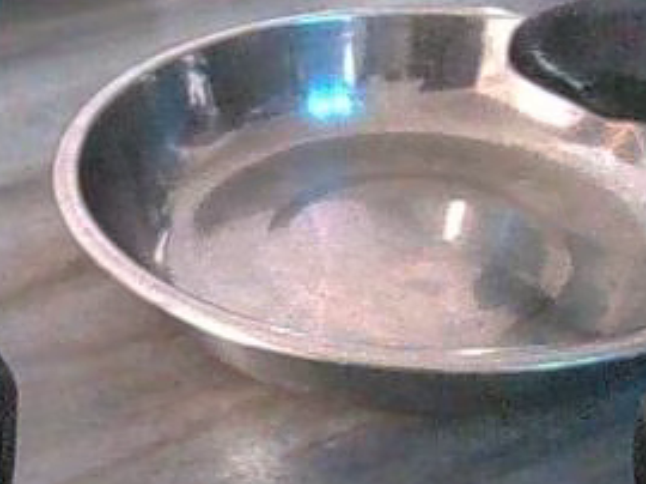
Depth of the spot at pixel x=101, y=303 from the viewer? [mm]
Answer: 218 mm
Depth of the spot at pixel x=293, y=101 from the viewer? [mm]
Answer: 274 mm
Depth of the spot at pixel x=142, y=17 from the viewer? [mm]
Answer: 372 mm
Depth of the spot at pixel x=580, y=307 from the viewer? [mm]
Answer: 218 mm
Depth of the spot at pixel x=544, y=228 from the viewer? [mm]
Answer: 241 mm
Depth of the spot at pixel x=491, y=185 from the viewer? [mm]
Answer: 254 mm
